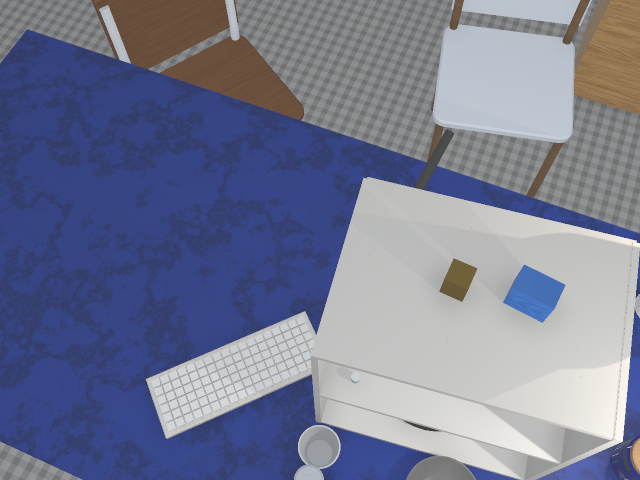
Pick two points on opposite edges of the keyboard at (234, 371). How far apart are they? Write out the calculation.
Physical size ≈ 12.7 cm
Edges: (224, 346), (248, 402)
Size in the image = √((248 - 224)² + (402 - 346)²) = 61 px
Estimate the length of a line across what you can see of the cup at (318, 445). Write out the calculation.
Physical size ≈ 8.1 cm
Edges: (299, 440), (339, 452)
Size in the image = √((339 - 299)² + (452 - 440)²) = 42 px
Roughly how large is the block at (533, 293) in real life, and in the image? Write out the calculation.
Physical size ≈ 6.3 cm
Edges: (512, 283), (555, 304)
Size in the image = √((555 - 512)² + (304 - 283)²) = 48 px
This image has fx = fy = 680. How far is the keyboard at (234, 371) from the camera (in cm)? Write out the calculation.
Depth = focal length × physical size / size in the image = 680 × 12.7 / 61 = 141.6 cm
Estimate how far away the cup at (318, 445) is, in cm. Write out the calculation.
Depth = focal length × physical size / size in the image = 680 × 8.1 / 42 = 131.1 cm
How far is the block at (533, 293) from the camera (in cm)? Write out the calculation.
Depth = focal length × physical size / size in the image = 680 × 6.3 / 48 = 89.2 cm
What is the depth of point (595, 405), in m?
0.912
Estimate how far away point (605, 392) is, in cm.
92.0
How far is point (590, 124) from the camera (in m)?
2.689
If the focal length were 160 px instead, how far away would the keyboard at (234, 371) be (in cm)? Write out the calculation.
Depth = focal length × physical size / size in the image = 160 × 12.7 / 61 = 33.3 cm
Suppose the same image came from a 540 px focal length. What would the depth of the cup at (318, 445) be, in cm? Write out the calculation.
Depth = focal length × physical size / size in the image = 540 × 8.1 / 42 = 104.1 cm
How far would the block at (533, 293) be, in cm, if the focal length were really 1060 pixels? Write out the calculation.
Depth = focal length × physical size / size in the image = 1060 × 6.3 / 48 = 139.1 cm
